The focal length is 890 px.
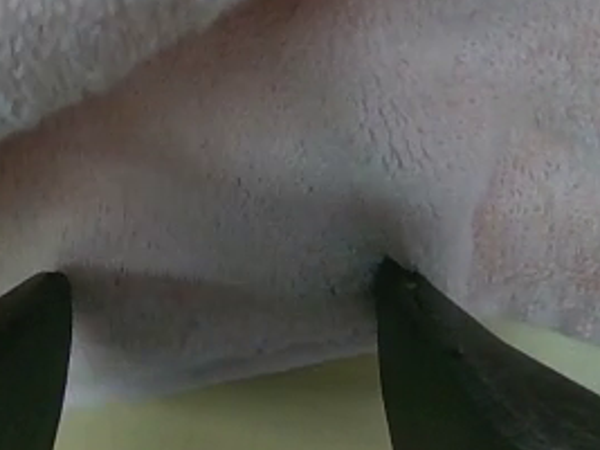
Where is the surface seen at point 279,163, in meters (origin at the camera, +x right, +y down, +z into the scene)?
(-0.003, -0.010, 0.139)

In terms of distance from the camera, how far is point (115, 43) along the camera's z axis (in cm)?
12.9

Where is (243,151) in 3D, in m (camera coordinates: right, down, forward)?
(-0.009, -0.012, 0.139)

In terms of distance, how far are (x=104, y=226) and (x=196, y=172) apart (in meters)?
0.019

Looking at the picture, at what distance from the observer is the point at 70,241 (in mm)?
148

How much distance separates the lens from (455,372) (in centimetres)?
9.9

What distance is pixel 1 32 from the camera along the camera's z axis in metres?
0.122

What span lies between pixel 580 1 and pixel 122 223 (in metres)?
0.080

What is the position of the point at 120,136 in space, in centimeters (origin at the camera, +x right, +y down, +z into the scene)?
(-2.9, -1.4, 14.1)

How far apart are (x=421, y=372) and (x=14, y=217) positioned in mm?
74

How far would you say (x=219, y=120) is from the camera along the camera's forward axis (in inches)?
5.46

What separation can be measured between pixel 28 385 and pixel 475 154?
2.95 inches

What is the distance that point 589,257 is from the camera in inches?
5.64

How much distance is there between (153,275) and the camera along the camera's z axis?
5.84 inches

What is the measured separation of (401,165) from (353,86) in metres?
0.014

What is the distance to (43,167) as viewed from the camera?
14.4 cm

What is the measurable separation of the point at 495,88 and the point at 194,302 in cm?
6.0

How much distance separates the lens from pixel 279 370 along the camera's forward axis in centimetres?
15.7
